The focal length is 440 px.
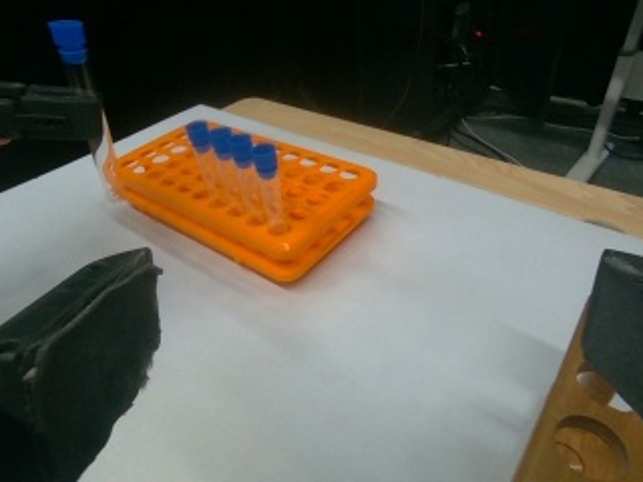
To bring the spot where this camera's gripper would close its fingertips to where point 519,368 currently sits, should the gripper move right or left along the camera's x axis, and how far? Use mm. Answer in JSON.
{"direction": "right", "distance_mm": 113}

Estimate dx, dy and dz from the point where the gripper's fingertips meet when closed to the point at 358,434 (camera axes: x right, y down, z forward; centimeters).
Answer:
(1.1, 10.3, 13.3)

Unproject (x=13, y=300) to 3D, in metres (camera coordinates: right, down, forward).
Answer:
(-0.253, 0.049, 0.357)

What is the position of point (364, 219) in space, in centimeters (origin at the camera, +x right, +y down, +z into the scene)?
(4.0, -1.9, 40.1)

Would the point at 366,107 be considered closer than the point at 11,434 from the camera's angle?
No

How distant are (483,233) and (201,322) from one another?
9.47 inches

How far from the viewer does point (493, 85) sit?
6.776 feet

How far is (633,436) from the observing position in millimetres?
148

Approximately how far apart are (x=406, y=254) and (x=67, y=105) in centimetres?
25.7

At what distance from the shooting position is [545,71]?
4.843 ft

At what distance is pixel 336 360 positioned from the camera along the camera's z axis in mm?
285

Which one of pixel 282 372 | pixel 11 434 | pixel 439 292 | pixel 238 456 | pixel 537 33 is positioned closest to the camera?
pixel 11 434

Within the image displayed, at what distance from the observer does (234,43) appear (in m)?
1.496

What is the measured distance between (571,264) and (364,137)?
0.315 metres

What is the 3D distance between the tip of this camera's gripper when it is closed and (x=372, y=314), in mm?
207

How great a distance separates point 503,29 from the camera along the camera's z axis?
1840mm

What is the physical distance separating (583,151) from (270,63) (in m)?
1.251

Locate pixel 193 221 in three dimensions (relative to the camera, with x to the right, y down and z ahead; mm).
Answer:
(-110, -16, 378)

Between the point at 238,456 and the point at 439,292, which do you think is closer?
the point at 238,456

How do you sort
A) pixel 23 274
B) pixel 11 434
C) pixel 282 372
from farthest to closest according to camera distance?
pixel 23 274, pixel 282 372, pixel 11 434

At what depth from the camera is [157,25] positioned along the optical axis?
1.234 m

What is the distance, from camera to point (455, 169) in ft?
1.617

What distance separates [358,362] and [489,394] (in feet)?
0.263

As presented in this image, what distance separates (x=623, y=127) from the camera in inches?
68.83

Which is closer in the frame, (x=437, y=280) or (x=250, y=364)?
(x=250, y=364)

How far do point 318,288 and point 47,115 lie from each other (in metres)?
0.208

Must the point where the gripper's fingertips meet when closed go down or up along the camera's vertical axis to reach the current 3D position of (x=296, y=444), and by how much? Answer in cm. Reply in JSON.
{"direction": "down", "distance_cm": 10.8}
